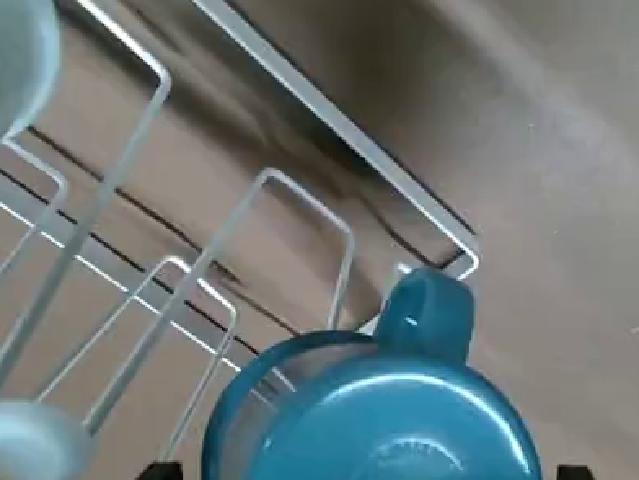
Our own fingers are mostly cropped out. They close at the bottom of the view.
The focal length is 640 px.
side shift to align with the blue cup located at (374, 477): 0.002 m right
